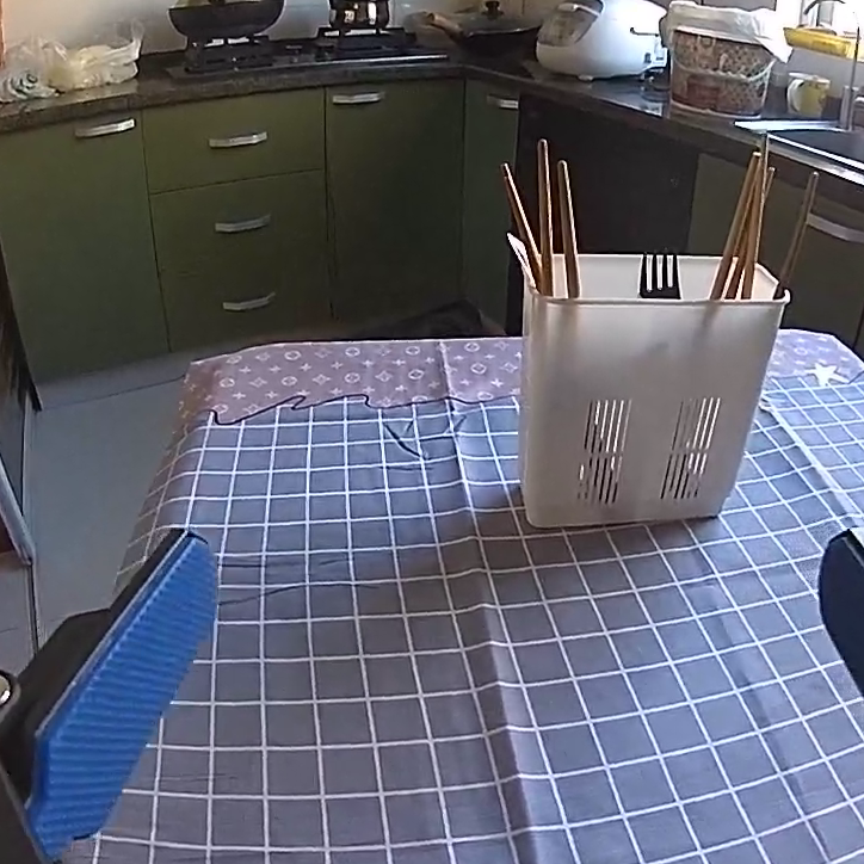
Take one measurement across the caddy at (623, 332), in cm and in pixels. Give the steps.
Real size ~ 14.2 cm
Endpoints: (523, 337), (779, 325)
Apparent size = sqrt((779 - 523)**2 + (337 - 325)**2) = 256 px
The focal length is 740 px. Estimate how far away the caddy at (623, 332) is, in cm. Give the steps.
Depth = focal length * real size / apparent size = 740 * 14.2 / 256 = 41.0 cm
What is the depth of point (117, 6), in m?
1.770
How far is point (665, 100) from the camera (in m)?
1.466
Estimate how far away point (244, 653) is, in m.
0.339
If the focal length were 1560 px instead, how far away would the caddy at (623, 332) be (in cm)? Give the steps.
Depth = focal length * real size / apparent size = 1560 * 14.2 / 256 = 86.5 cm
